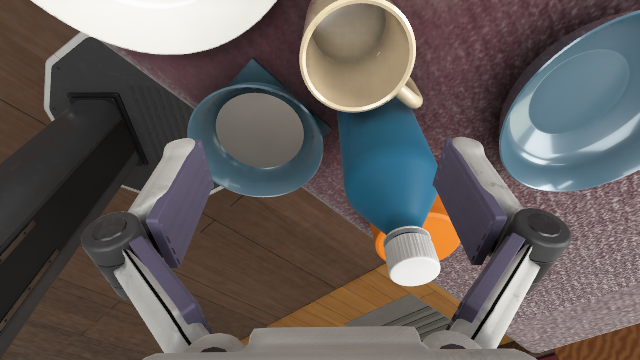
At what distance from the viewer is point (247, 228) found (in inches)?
62.53

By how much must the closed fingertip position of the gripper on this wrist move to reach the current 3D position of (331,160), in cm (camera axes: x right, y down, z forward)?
(1.2, -1.5, 24.0)

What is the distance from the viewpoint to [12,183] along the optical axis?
23.37 inches

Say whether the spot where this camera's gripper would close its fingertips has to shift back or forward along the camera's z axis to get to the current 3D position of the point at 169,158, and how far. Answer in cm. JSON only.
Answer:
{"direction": "back", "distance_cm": 2.0}

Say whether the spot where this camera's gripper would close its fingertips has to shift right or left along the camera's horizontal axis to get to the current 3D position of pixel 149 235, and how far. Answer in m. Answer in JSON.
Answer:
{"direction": "left", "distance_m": 0.056}

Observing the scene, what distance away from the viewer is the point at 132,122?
3.001 ft

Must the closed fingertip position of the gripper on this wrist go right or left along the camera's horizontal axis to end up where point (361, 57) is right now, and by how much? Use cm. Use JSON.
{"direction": "right", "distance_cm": 3.6}

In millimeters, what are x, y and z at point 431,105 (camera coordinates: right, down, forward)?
(114, -76, 332)

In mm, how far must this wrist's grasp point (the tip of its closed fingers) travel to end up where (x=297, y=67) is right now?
197

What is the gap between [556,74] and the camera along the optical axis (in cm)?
30.6

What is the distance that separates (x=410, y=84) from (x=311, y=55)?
8.7 centimetres

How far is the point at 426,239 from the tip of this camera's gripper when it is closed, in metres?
0.082

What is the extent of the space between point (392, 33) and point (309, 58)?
70mm

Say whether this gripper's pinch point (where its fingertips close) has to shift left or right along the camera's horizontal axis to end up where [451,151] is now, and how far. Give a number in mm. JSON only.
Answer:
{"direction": "right", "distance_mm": 49}

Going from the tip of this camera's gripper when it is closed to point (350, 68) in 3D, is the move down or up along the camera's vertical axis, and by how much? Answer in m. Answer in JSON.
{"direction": "up", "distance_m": 0.091}

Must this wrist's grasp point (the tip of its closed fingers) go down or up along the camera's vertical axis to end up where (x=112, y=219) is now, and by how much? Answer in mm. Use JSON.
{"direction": "down", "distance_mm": 19}

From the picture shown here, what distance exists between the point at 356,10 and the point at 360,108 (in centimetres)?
9.6

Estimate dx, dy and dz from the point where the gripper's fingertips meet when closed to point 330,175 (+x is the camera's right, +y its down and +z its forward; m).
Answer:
(0.011, 0.002, 0.255)

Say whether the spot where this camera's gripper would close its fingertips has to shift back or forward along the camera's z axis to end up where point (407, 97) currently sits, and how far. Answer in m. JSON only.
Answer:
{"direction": "forward", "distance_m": 0.105}

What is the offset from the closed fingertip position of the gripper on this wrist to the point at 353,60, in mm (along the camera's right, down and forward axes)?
(29, -102, 160)
